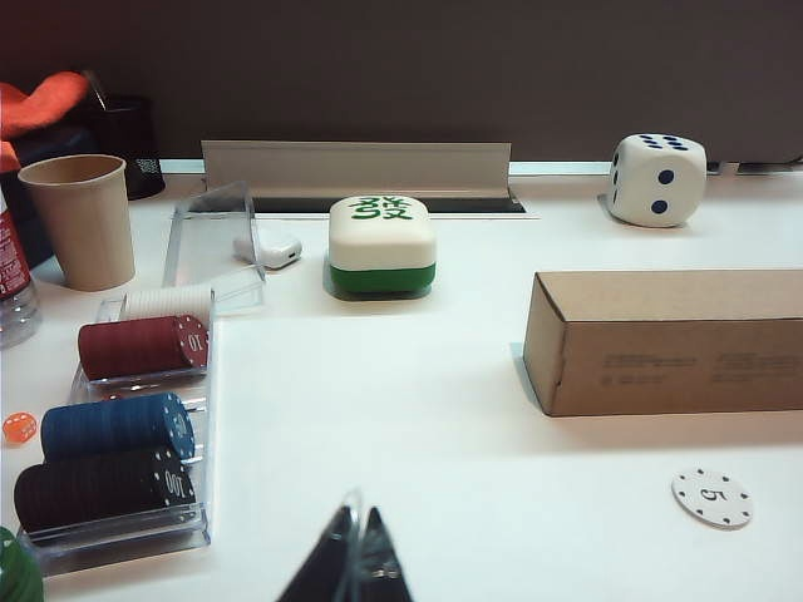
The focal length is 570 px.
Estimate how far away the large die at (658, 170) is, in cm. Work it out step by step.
Real size ≈ 10.1 cm
Edges: (650, 226), (664, 135)
Apparent size = √((664 − 650)² + (226 − 135)²) = 92 px
Depth = focal length × real size ÷ apparent size = 570 × 10.1 ÷ 92 = 62.6 cm
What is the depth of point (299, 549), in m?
0.26
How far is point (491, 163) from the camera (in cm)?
70.0
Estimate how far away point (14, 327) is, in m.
0.39
